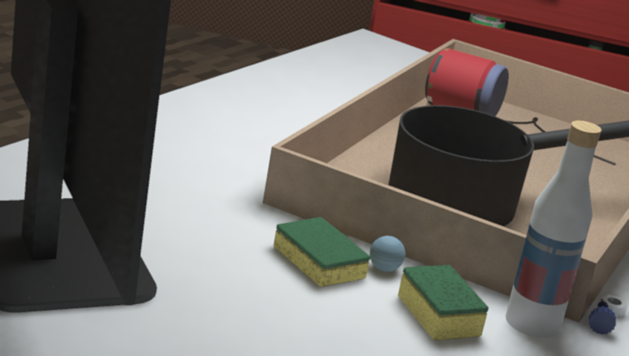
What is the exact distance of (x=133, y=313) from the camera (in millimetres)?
1237

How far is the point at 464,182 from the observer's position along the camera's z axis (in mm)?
1495

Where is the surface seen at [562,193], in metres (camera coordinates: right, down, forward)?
(0.251, 0.015, 1.267)

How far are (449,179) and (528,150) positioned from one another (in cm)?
13.4

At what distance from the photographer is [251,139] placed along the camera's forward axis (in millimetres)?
1677

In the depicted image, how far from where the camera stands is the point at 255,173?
158.3cm

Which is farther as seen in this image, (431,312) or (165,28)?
(431,312)

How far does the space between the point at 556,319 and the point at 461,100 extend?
0.481 m

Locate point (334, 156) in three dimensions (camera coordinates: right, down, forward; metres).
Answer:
(0.026, -0.028, 1.655)

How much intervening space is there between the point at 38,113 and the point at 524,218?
652 mm

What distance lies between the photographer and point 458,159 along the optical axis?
148.4 cm

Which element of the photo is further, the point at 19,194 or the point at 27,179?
the point at 19,194

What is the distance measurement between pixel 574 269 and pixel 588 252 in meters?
0.232

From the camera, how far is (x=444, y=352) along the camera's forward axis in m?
1.265

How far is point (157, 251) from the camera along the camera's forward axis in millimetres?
1359

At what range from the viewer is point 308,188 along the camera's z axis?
4.828 ft

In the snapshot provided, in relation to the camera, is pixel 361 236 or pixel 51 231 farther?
pixel 361 236
